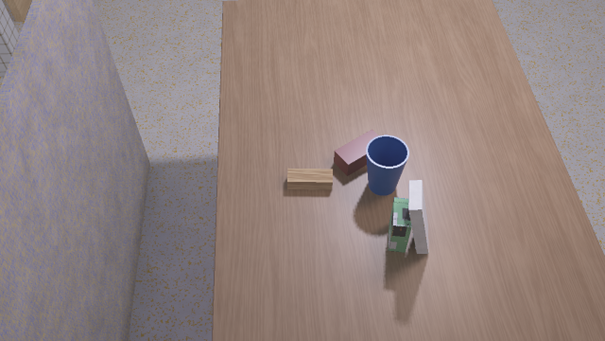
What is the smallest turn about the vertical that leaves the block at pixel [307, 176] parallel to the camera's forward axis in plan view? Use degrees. approximately 87 deg
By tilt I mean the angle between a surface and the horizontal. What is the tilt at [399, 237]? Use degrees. approximately 90 deg
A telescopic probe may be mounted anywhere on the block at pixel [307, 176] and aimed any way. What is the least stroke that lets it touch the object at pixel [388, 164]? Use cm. approximately 6.6 cm
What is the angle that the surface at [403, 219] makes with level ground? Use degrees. approximately 0 deg
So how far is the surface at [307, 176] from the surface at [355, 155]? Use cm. approximately 10.2 cm
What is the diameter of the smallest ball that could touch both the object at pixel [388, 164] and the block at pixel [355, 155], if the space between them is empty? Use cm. approximately 2.3 cm
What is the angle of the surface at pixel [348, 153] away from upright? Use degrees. approximately 90 deg
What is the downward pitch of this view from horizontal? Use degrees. approximately 52 deg
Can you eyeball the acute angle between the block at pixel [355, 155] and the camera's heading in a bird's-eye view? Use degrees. approximately 56 deg
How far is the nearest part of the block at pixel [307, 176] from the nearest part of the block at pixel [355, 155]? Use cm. approximately 2.4 cm
